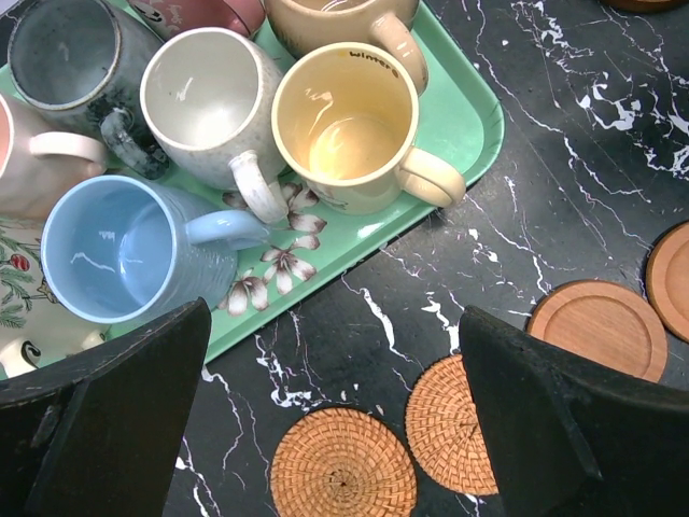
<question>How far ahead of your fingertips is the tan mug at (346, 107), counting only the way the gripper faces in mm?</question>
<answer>approximately 190 mm</answer>
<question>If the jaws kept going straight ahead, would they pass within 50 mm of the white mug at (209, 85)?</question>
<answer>no</answer>
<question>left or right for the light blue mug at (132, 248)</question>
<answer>left</answer>
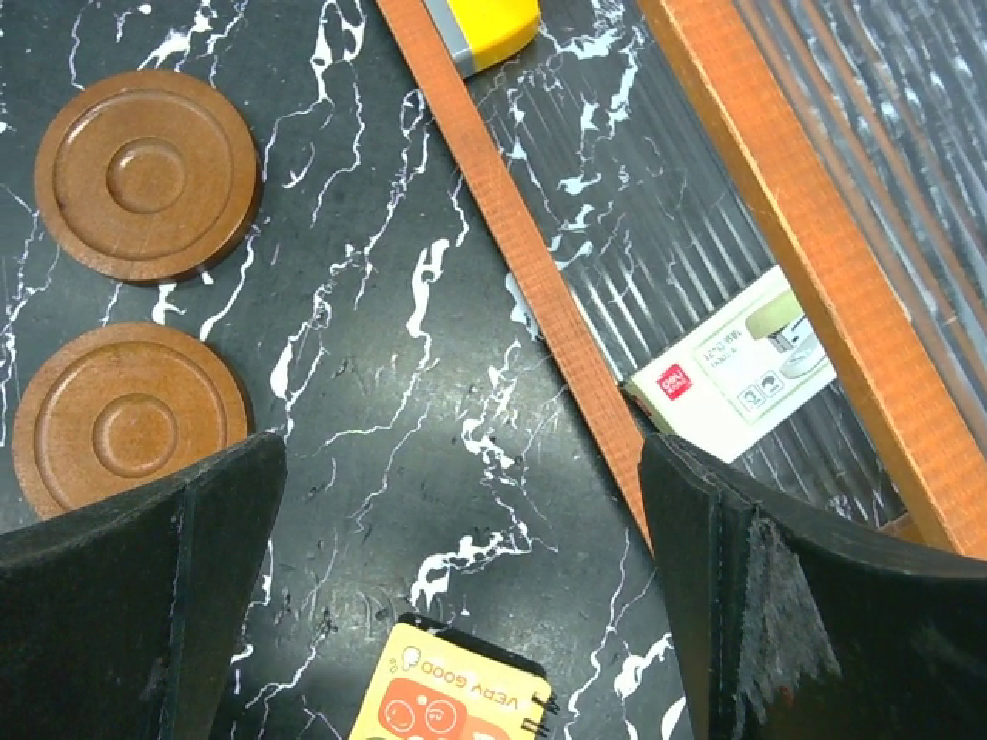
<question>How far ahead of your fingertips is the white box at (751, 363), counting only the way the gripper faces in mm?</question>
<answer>approximately 88 mm</answer>
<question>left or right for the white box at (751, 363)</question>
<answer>right</answer>
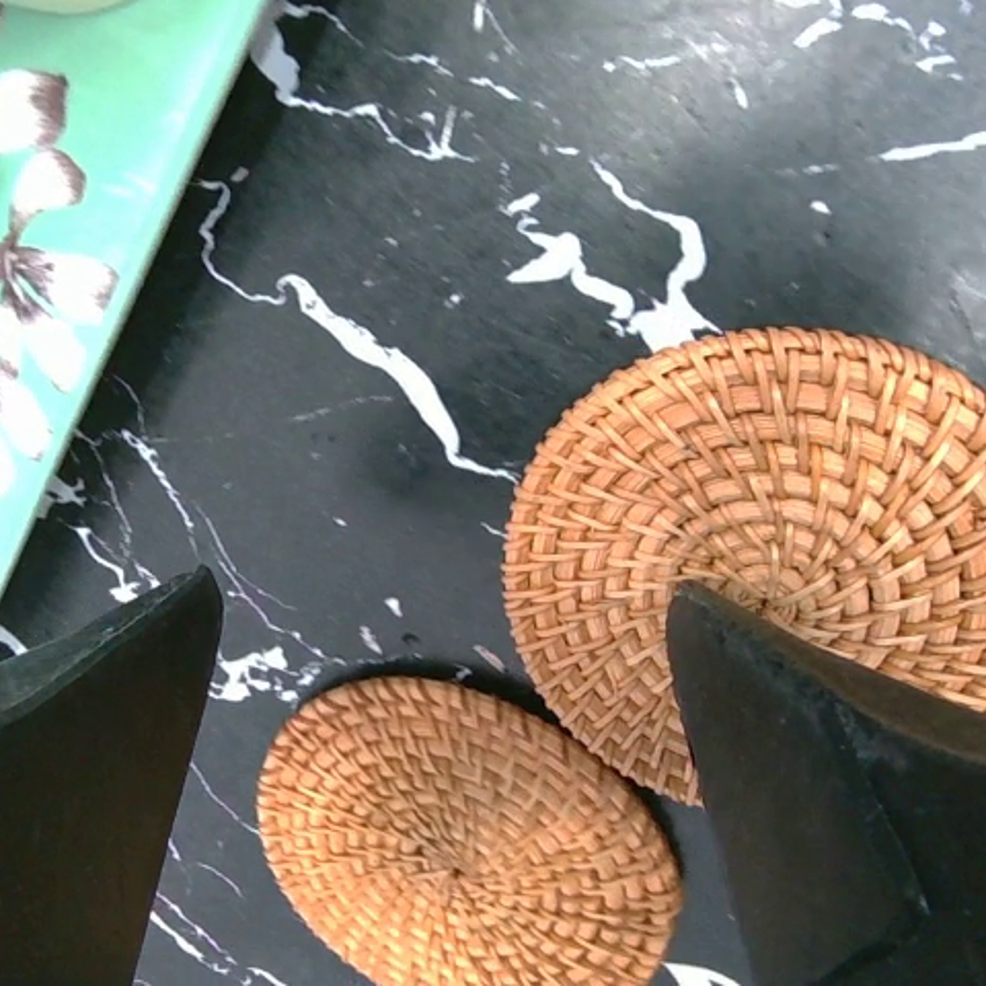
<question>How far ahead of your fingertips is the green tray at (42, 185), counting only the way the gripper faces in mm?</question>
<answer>approximately 73 mm</answer>
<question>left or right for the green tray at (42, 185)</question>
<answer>left</answer>
